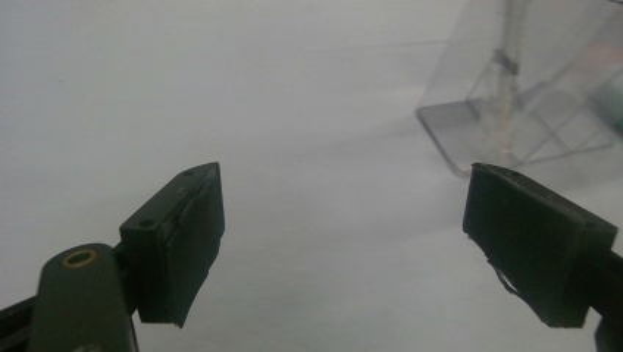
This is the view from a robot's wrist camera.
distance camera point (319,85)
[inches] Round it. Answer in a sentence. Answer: The camera sees point (319,85) at a depth of 9 in.
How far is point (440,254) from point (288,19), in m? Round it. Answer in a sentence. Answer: In the real scene, point (440,254) and point (288,19) are separated by 0.22 m, point to point.
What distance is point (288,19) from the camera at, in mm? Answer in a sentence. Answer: Point (288,19) sits 266 mm from the camera.
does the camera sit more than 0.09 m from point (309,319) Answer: yes
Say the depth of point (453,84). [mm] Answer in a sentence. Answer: Relative to the camera, point (453,84) sits at a depth of 180 mm.
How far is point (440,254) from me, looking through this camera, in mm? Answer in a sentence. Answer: The distance between the lens and point (440,254) is 157 mm.
